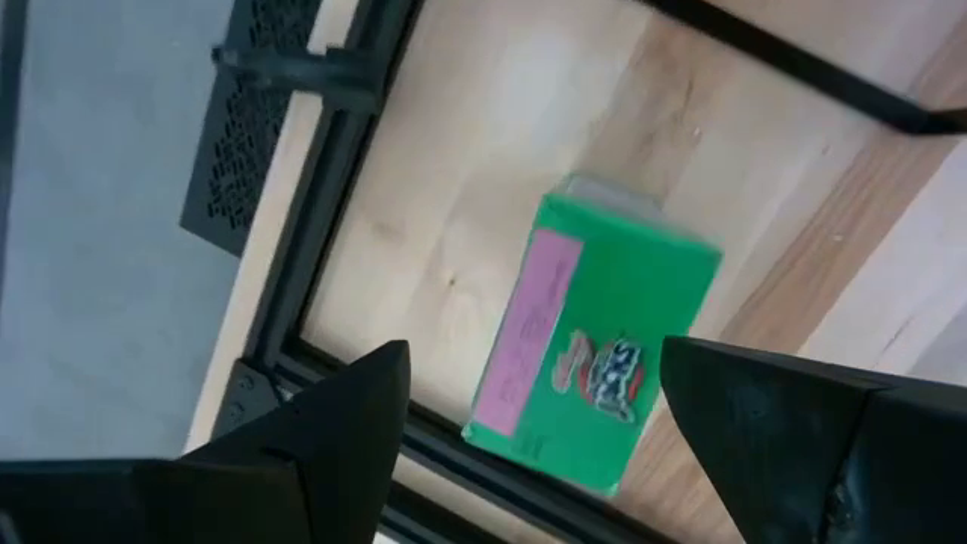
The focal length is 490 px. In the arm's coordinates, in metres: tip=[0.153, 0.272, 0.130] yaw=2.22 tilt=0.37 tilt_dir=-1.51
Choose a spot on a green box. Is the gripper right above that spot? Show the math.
Green box: pixel (596, 336)
Where the gripper would land: (558, 327)
Error right in the image: about 0.011 m
Error up in the image: about -0.002 m
Image right, in the arm's axes = (cos(yaw), sin(yaw)) = (cos(2.22), sin(2.22)) = (-0.605, 0.797)
Image up, in the arm's axes = (-sin(yaw), cos(yaw)) = (-0.797, -0.605)
Move = error right * image right + error up * image up = 0.011 * (-0.605, 0.797) + (-0.002) * (-0.797, -0.605) = (-0.005, 0.010) m
Target = tip + move = (0.153, 0.272) + (-0.005, 0.010) = (0.148, 0.282) m
Length of the move = sqrt((-0.005)^2 + 0.010^2) = 0.011 m
Lined up (within 0.02 m)? 0.011 < 0.02, so yes
